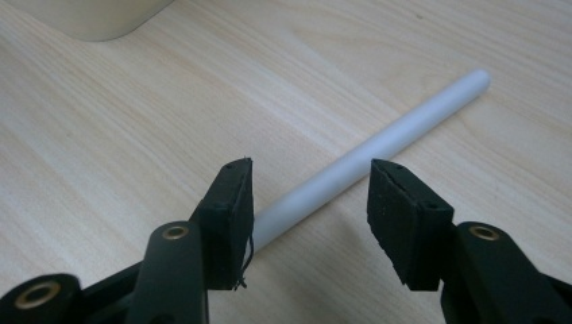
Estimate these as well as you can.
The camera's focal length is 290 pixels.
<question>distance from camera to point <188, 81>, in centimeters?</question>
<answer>14.8 cm from the camera.</answer>
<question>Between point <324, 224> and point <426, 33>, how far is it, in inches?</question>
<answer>5.1 in or so.</answer>
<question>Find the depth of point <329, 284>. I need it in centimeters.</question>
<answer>Its depth is about 10.9 cm.</answer>
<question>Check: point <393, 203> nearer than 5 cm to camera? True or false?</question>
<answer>false</answer>
